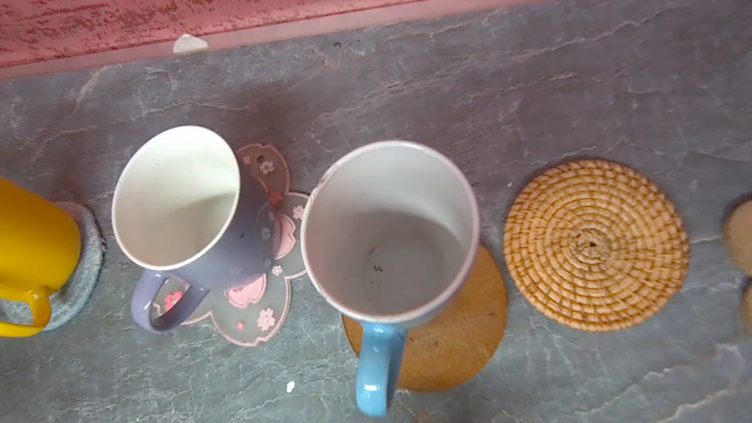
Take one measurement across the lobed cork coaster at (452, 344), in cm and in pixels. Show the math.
Physical size ≈ 9.0 cm
Opposite edges: (411, 390), (504, 282)
Apparent size = √((504 − 411)² + (390 − 282)²) = 143 px
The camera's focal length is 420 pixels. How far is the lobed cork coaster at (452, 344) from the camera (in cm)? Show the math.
Depth = focal length × physical size / apparent size = 420 × 9.0 / 143 = 26.4 cm
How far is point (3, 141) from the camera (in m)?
0.428
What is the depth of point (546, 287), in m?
0.276
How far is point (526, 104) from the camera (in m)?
0.313
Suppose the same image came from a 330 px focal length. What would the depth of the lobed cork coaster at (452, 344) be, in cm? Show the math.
Depth = focal length × physical size / apparent size = 330 × 9.0 / 143 = 20.8 cm
